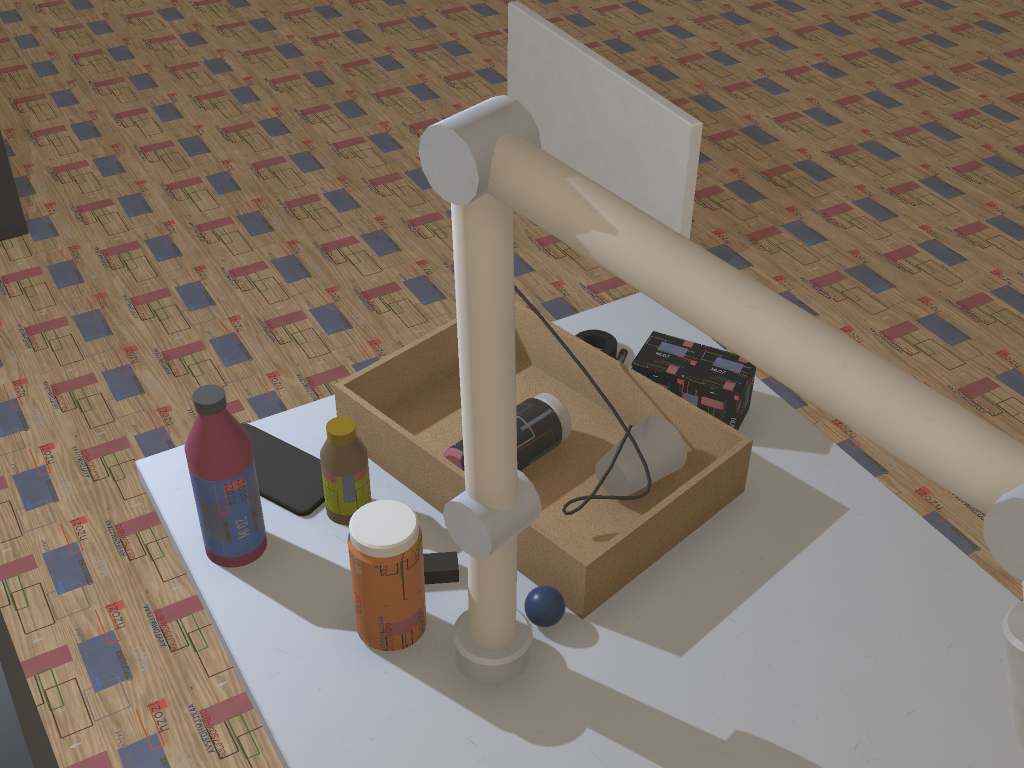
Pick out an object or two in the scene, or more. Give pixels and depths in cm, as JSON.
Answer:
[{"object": "bottle", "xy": [224, 482], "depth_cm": 117.9}]

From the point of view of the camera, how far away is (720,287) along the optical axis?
0.745 metres

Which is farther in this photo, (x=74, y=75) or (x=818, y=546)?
(x=74, y=75)

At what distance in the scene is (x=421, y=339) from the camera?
1.433m

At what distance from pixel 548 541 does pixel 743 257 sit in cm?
214.1

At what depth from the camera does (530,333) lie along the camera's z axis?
1.490 m

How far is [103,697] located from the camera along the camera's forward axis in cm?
209.1

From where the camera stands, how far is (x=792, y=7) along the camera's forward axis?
4.528m

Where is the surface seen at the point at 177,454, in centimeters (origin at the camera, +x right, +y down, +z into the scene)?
(-37.6, 7.9, 138.4)

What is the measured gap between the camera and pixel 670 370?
1393mm

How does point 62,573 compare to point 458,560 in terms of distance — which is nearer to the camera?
point 458,560

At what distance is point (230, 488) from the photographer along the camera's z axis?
46.70 inches

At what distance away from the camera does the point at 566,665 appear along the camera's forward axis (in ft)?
3.799

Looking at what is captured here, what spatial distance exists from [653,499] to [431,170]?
596 mm

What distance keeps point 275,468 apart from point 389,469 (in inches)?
4.93

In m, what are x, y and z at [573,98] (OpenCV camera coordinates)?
(0.159, -0.738, 3.184)

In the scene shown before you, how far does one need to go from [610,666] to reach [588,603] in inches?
2.64

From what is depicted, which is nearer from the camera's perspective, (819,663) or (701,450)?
(819,663)
